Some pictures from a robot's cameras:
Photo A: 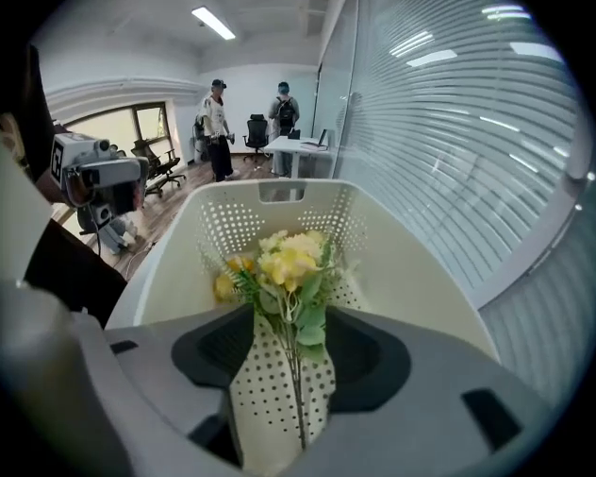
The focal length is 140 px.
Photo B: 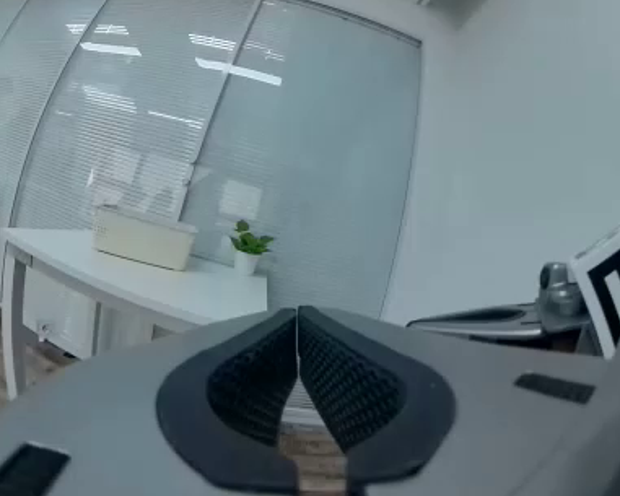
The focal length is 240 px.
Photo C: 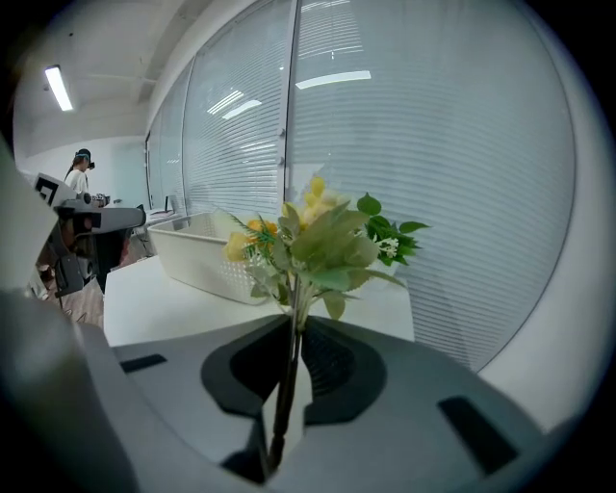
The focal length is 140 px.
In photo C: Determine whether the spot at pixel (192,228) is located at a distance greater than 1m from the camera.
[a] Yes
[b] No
b
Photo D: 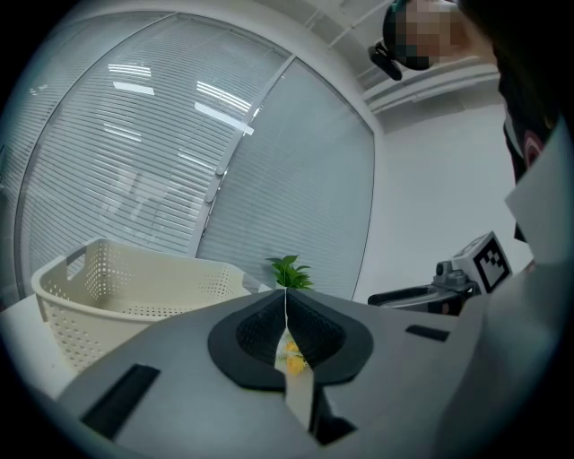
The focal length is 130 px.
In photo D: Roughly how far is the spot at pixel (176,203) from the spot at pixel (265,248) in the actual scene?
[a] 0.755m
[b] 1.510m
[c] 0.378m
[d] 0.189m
c
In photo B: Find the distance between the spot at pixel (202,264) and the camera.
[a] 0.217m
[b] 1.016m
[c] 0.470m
b
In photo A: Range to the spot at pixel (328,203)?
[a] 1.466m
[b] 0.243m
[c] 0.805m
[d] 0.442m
b
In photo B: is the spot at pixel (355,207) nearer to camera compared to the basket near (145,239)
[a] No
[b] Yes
a
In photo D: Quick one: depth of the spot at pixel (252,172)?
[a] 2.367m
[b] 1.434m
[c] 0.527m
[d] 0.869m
c
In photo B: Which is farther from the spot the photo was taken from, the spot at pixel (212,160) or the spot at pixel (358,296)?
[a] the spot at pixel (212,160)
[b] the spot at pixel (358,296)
b
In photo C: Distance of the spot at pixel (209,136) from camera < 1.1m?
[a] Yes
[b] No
a
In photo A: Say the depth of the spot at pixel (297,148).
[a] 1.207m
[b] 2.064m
a
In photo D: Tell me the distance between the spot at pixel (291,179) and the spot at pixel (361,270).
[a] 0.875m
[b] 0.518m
a
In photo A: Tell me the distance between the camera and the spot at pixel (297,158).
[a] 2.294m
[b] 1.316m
b
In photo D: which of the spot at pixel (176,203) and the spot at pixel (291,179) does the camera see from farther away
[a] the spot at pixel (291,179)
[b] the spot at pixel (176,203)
a
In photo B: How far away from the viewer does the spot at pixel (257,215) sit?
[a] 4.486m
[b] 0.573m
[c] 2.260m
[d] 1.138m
d
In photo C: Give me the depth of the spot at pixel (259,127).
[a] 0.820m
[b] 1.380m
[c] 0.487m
c
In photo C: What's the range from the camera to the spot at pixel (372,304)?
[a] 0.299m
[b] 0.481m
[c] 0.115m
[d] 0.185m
a
